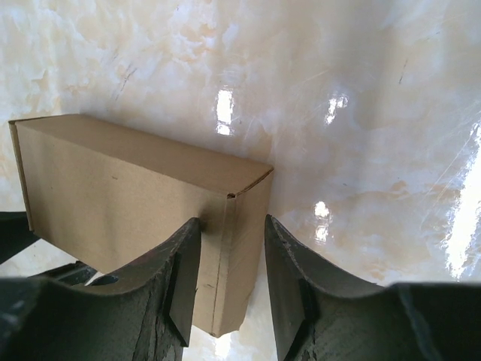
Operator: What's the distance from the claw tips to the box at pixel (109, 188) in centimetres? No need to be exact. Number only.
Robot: 8
